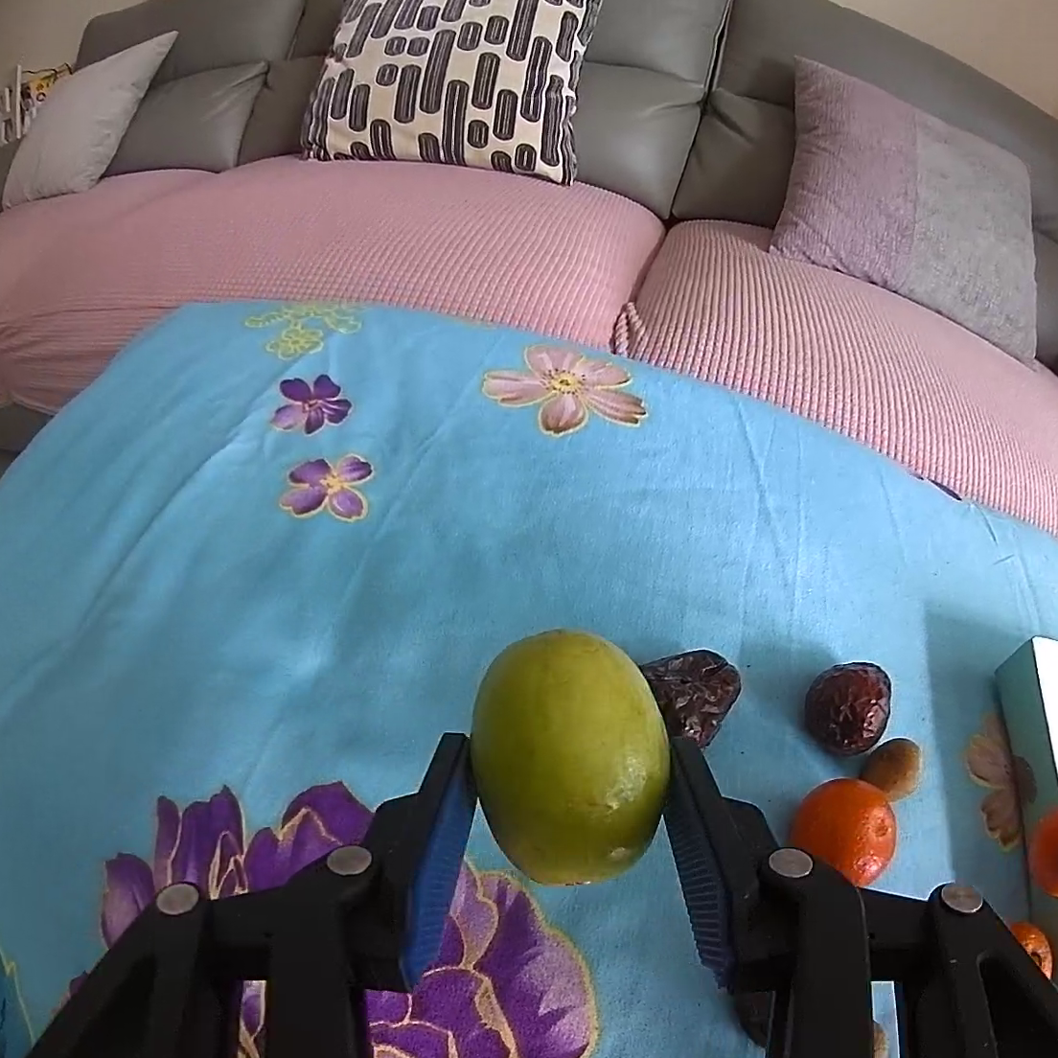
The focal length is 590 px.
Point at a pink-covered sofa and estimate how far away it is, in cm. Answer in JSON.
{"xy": [361, 246], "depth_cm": 40.7}
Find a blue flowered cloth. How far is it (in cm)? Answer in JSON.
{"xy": [265, 610], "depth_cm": 19.4}
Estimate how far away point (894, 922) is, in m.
0.06
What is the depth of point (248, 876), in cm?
13.8
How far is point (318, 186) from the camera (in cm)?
49.6
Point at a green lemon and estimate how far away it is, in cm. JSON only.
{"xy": [569, 769], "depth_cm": 9.4}
